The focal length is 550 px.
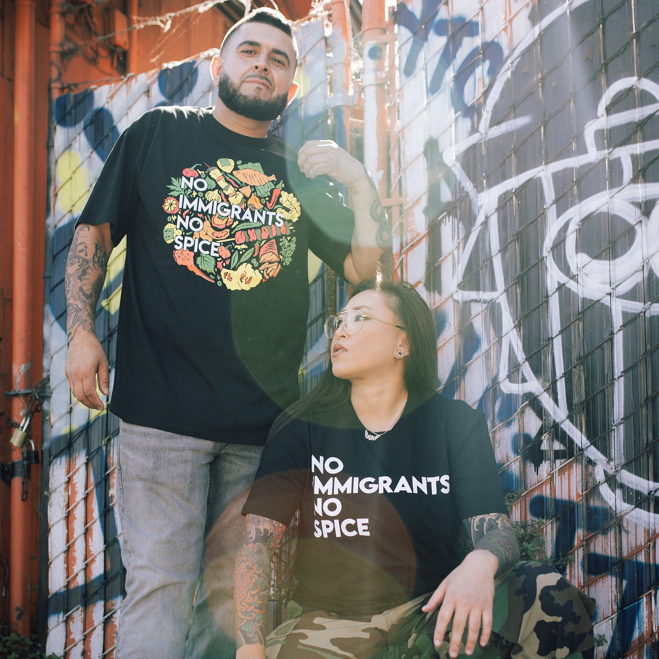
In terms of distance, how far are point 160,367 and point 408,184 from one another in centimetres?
139

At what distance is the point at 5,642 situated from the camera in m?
2.88

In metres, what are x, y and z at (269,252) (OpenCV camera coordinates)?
(-0.23, -0.30, 2.14)

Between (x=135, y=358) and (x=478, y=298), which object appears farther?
(x=478, y=298)

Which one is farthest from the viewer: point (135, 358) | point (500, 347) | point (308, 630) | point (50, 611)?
point (50, 611)

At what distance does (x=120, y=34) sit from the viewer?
145 inches

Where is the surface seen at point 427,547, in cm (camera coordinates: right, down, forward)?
(33, 72, 183)

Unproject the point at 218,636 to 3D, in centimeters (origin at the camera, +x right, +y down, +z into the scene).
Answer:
(-42, 116, 208)

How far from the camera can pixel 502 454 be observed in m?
2.37

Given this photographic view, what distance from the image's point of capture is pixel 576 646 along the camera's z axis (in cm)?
152

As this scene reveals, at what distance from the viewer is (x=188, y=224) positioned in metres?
2.08

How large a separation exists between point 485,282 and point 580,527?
108cm

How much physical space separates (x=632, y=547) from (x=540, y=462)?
1.50 ft

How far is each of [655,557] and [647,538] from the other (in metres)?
0.07

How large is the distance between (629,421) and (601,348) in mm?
305

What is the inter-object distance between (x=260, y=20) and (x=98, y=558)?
271cm

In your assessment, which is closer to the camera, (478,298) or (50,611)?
(478,298)

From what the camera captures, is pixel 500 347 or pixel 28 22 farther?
pixel 28 22

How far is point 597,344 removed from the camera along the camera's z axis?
2260 mm

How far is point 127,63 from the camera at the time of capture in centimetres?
374

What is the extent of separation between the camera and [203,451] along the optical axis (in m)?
1.99

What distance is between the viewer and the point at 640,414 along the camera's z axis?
7.20 ft

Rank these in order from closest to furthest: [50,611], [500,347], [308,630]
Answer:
1. [308,630]
2. [500,347]
3. [50,611]
